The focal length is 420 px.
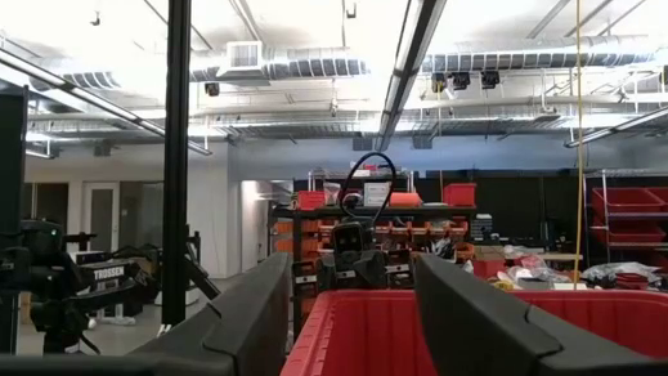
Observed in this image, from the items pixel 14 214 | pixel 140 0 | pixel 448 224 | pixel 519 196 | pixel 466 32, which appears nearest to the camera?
pixel 14 214

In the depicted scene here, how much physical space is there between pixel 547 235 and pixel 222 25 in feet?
13.065

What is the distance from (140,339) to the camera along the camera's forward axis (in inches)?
150.38

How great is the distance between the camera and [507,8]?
3.683 meters

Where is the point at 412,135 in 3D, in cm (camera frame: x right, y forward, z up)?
(101.8, 555.7, 68.0)

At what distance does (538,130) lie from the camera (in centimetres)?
531.7

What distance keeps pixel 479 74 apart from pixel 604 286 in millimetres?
3120

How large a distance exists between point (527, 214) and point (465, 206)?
282.2 centimetres

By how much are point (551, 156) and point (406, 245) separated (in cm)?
376.2

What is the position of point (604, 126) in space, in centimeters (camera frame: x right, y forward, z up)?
(316.0, 506.4, 71.4)

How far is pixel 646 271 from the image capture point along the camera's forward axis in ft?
7.936

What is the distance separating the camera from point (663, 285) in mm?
2327

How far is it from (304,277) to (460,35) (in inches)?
158.16

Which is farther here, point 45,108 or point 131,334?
point 45,108

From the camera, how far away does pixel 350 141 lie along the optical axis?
18.843ft

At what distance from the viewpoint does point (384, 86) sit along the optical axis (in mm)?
4836

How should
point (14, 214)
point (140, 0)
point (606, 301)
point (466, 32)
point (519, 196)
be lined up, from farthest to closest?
point (519, 196) > point (466, 32) > point (140, 0) > point (14, 214) > point (606, 301)

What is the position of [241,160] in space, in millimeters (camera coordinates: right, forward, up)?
(-1299, 5764, 383)

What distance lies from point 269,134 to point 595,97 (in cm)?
384.8

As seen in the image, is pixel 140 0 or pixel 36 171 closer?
pixel 140 0

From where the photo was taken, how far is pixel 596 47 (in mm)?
3899

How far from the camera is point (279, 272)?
3.57 inches

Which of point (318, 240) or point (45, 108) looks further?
point (45, 108)
